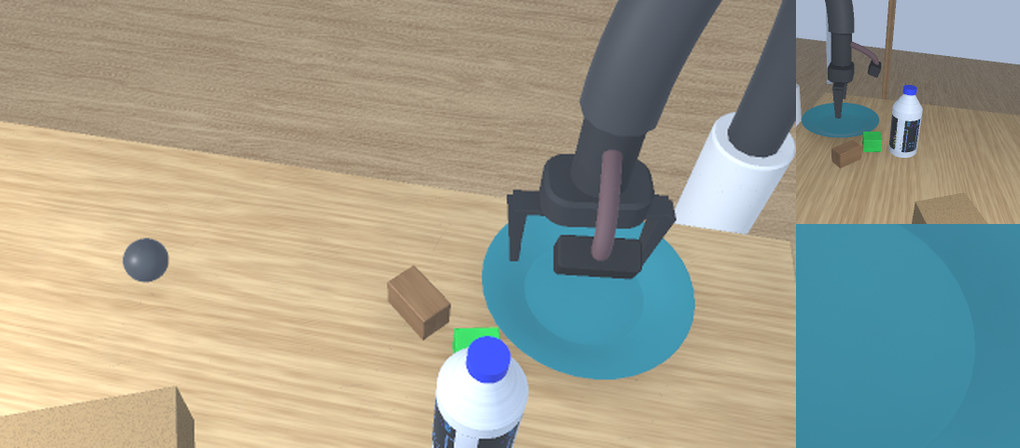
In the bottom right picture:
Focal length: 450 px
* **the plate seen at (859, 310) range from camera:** 6.5 inches
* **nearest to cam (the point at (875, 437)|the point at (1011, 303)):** the point at (1011, 303)
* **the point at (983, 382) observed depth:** 6.9 inches
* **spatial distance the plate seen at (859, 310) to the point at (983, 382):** 2.2 inches
